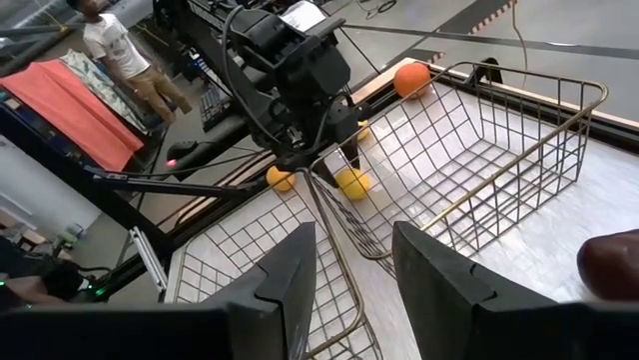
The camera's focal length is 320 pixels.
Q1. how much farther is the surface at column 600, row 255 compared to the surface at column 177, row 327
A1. 237 mm

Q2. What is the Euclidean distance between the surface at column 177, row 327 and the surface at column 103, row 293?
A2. 952 mm

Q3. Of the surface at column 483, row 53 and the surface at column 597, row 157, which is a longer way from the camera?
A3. the surface at column 483, row 53

